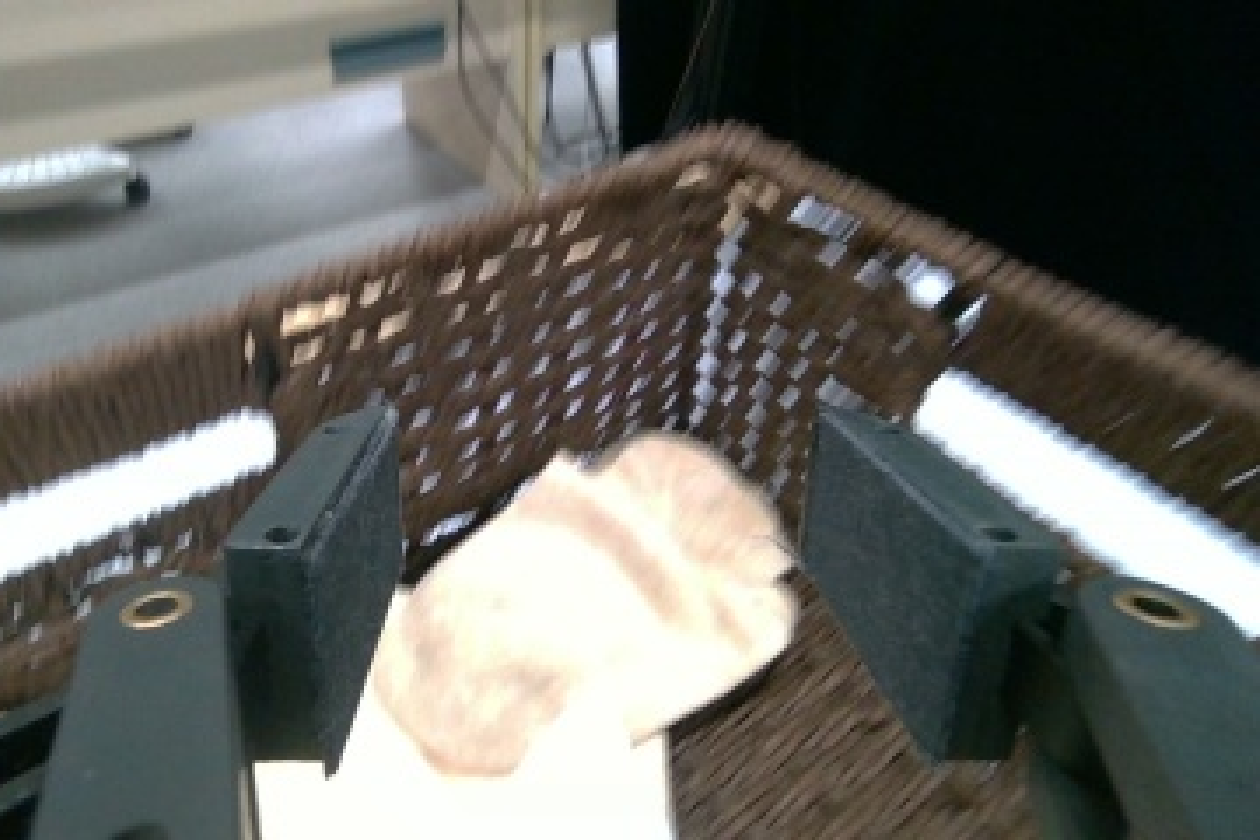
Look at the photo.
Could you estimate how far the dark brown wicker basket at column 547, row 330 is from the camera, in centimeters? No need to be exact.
It's about 22 cm away.
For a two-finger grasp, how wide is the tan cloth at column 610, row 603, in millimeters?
Just about 76 mm.
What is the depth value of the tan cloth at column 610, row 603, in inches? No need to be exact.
About 9 in.
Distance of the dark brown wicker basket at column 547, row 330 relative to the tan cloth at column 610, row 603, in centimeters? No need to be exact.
8 cm
